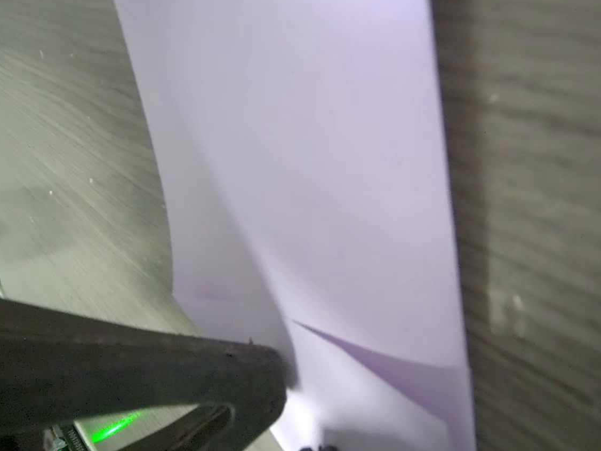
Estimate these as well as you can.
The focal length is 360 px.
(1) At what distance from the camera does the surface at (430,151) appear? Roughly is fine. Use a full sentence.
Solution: Measured from the camera, the surface at (430,151) is 2 inches away.
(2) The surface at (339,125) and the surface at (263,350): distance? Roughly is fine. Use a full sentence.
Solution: The distance separating the surface at (339,125) and the surface at (263,350) is roughly 2 inches.
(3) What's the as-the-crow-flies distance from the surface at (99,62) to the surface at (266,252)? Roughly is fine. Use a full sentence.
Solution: Taking depth into account, the surface at (99,62) and the surface at (266,252) are 4 inches apart.
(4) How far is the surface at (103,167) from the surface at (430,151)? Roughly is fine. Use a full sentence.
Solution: The surface at (430,151) lies at a distance from the surface at (103,167) of about 6 inches.
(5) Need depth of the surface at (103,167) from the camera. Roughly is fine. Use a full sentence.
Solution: Seen from the camera, the surface at (103,167) lies at a depth of 6 inches.
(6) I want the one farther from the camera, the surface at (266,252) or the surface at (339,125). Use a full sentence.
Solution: Comparing how far the surface at (266,252) and the surface at (339,125) are from the camera, the farther is the surface at (266,252).
